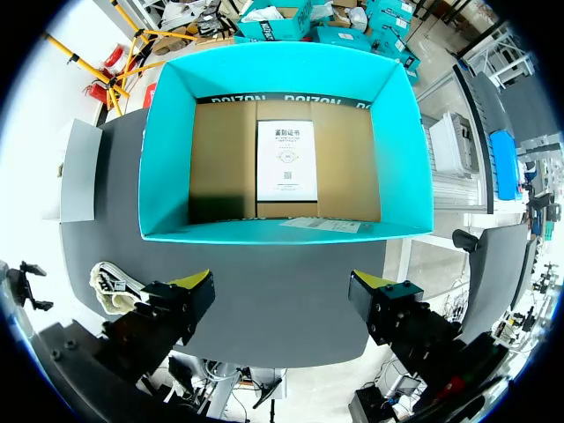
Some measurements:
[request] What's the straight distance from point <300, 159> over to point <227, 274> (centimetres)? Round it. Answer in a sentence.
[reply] In the real scene, point <300, 159> and point <227, 274> are separated by 27cm, point to point.
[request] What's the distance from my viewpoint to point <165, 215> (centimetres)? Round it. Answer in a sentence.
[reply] The estimated depth of point <165, 215> from the camera is 25cm.
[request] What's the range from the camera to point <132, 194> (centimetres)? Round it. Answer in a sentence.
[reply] Point <132, 194> sits 34cm from the camera.
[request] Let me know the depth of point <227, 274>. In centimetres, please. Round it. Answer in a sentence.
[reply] Along the camera's viewing axis, point <227, 274> is 35cm out.
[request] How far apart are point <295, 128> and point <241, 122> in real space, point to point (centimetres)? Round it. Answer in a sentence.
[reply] The straight-line distance between point <295, 128> and point <241, 122> is 11cm.
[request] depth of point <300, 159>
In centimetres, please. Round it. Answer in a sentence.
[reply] Point <300, 159> appears at a camera distance of 35cm.
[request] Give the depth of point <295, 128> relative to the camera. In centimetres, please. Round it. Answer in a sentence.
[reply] From the lens, point <295, 128> is about 35cm away.
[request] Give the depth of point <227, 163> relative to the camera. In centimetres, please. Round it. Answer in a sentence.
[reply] The image puts point <227, 163> at a depth of 35cm.
